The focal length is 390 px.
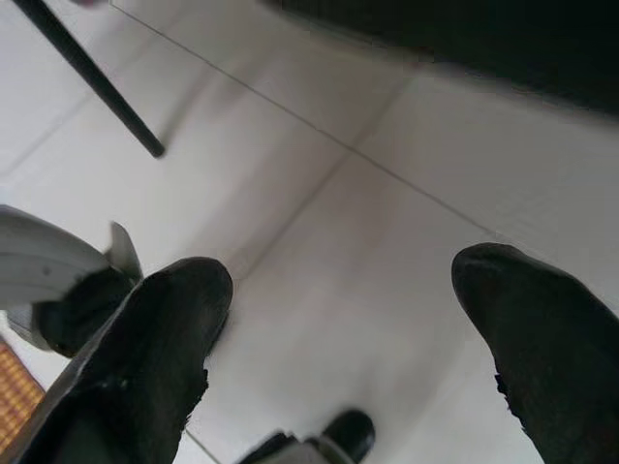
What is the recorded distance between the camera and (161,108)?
0.85 meters

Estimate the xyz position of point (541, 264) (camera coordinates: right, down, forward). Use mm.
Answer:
(49, 7, 82)

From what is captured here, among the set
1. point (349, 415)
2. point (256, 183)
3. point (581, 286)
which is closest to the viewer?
point (581, 286)

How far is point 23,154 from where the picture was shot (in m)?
0.83

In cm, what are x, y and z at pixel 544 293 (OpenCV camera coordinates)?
(4.4, 1.2, 7.3)

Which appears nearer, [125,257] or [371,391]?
[125,257]

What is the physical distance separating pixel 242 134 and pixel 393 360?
0.53 meters

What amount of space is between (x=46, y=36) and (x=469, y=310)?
0.60 meters

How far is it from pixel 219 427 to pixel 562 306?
2.033 ft

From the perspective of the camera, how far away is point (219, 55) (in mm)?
895

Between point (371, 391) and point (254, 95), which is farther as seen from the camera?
point (254, 95)

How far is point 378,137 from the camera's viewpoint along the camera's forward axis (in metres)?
0.79

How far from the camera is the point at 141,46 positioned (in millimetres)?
920

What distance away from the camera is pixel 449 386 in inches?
23.27

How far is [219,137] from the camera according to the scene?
821 mm

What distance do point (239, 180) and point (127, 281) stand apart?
43.2 centimetres

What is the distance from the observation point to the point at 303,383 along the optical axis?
23.91 inches

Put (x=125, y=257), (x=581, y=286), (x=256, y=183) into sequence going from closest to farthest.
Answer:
(x=581, y=286)
(x=125, y=257)
(x=256, y=183)

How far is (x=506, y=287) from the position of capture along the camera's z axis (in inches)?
3.22

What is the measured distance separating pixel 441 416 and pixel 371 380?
0.11 meters

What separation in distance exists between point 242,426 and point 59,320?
0.36 meters

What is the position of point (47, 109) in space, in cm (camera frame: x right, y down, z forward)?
(-58.6, -27.4, 87.0)

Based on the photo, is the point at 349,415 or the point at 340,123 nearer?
the point at 349,415
